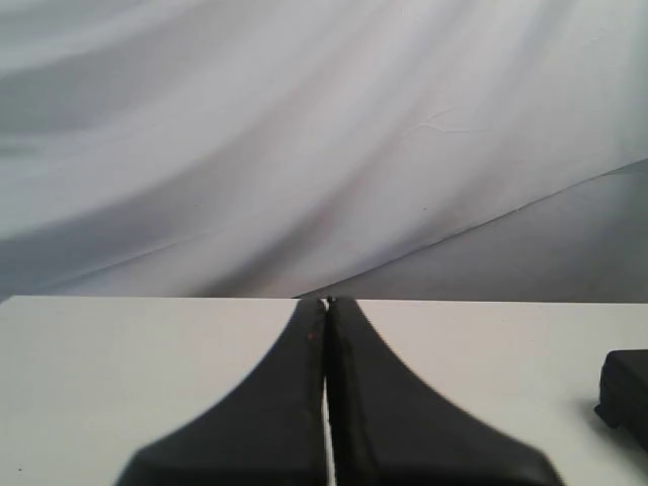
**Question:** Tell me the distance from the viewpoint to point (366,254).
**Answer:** Approximately 0.922m.

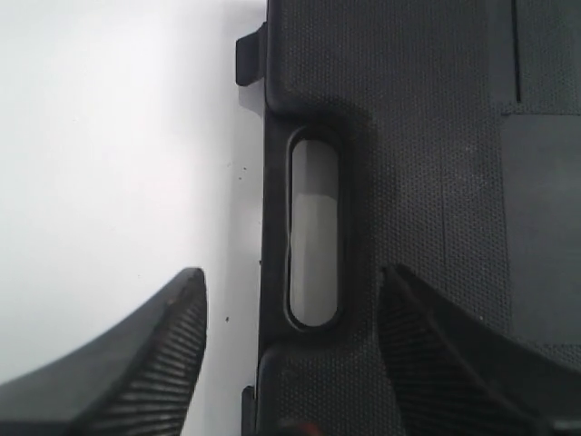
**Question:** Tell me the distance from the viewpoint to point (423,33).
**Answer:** Approximately 0.202m.

